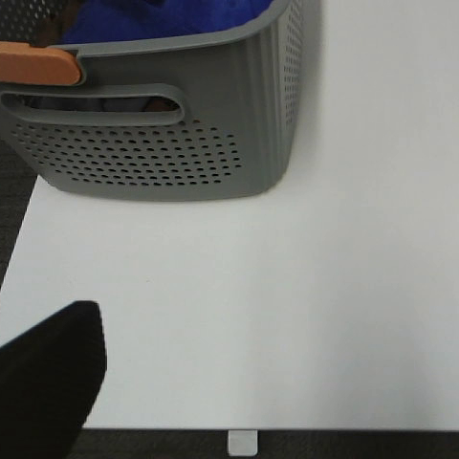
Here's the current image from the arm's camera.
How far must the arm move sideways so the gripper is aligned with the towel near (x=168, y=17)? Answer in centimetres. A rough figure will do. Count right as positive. -11
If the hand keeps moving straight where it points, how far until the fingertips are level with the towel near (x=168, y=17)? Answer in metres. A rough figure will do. 0.39
